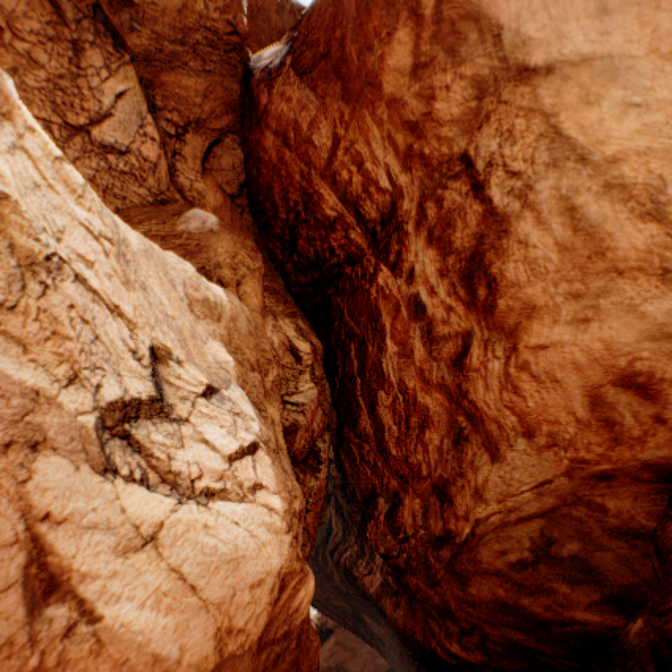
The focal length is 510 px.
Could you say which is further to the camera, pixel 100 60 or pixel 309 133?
pixel 309 133

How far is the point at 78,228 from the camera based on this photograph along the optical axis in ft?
21.6

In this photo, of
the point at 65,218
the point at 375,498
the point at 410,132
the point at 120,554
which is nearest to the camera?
the point at 120,554

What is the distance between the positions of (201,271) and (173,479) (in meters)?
9.34

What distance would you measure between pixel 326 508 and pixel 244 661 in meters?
14.8

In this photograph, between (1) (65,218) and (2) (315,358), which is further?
(2) (315,358)

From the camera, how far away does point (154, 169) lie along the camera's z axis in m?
16.7

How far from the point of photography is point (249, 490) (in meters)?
6.52

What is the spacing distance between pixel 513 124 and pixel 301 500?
395 inches

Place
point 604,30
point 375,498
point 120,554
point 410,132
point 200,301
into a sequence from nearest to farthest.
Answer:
point 120,554 < point 200,301 < point 604,30 < point 410,132 < point 375,498

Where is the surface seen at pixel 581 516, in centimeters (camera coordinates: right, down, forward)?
(646, 477, 1268)

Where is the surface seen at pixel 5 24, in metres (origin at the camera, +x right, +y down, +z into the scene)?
(-7.72, -7.16, 13.06)

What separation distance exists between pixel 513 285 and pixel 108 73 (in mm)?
12492

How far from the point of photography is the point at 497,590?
523 inches

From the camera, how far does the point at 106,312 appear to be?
6.31 meters

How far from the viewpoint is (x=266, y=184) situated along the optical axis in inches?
788

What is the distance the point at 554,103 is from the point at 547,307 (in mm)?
4564

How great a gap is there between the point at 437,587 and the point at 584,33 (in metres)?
15.0

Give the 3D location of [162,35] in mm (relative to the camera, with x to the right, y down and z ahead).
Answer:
(-5763, -9817, 18410)

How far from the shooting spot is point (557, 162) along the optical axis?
1210 centimetres

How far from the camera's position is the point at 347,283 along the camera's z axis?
18286 millimetres

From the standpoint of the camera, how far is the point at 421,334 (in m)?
14.9

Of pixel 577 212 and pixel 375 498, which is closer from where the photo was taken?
pixel 577 212
